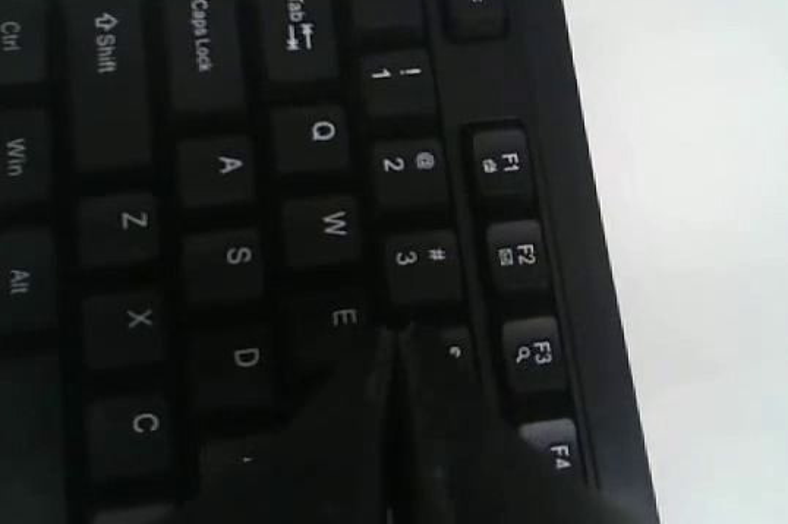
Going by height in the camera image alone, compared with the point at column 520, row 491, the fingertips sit higher.
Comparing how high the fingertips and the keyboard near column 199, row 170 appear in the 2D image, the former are lower.
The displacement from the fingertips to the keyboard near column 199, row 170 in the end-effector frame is 38 mm to the left, 32 mm up and 36 mm forward.
